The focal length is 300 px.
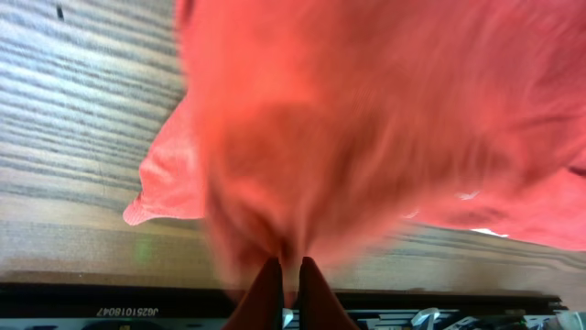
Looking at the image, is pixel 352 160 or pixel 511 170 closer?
pixel 352 160

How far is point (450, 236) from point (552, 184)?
0.092m

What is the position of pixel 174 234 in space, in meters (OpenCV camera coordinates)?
(-0.087, 0.050, 0.216)

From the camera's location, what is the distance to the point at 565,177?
225 millimetres

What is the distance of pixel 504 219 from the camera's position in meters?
0.255

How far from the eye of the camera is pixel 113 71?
0.130 m

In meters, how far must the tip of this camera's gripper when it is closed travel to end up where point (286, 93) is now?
0.087

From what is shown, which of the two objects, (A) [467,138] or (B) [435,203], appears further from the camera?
(B) [435,203]

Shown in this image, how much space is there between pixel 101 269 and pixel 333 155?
0.668 feet

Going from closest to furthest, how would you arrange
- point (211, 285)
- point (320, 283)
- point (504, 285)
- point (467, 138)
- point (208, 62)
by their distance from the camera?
point (320, 283), point (208, 62), point (467, 138), point (211, 285), point (504, 285)

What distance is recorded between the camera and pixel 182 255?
0.236 metres

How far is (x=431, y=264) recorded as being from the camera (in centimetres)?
31.9

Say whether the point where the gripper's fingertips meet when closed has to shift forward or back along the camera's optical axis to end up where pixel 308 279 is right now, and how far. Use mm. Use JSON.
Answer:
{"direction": "back", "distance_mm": 19}

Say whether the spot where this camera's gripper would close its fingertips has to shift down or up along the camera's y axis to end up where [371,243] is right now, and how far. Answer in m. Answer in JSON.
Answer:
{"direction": "down", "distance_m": 0.035}

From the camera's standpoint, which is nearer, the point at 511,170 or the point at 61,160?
the point at 61,160

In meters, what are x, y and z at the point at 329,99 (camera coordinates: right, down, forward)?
(0.018, -0.034, 0.153)

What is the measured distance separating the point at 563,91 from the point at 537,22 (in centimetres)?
5.7

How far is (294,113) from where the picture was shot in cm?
15.6

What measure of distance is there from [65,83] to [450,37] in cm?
17.8

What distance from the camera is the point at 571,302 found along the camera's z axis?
51.5 cm

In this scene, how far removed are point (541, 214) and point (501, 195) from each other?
0.217ft

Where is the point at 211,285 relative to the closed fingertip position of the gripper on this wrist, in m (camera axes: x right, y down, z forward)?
(-0.075, 0.078, 0.182)

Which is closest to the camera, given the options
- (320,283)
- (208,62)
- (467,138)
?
(320,283)

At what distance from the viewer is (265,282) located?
0.074 metres

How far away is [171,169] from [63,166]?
5.7 centimetres

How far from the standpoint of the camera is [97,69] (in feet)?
0.419

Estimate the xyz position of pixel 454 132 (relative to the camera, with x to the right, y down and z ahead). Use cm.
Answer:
(9.9, -2.1, 18.2)
